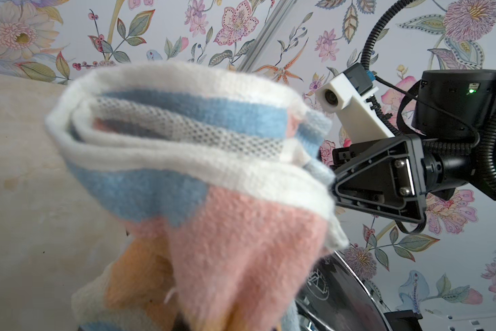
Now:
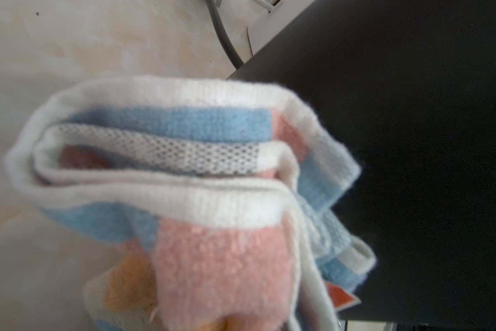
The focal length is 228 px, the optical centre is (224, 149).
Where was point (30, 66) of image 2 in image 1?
[41, 286]
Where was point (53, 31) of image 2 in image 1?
[51, 260]
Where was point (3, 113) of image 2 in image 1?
[30, 319]
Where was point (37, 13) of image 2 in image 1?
[43, 253]
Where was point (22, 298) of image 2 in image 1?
out of view
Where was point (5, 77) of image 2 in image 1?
[30, 298]
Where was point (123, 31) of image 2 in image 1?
[89, 238]
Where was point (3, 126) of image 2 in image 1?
[30, 326]
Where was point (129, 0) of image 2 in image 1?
[92, 216]
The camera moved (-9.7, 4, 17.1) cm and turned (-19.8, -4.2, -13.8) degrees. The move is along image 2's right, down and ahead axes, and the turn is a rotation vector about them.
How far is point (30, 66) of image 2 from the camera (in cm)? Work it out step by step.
Match in image 1: (41, 286)
Lens distortion: small, but non-square pixels can throw off triangulation
Depth by eye ≈ 12.4 cm
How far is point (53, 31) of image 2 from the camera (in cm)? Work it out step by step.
Match in image 1: (51, 260)
Lens distortion: small, but non-square pixels can throw off triangulation
Depth by eye ≈ 13.8 cm
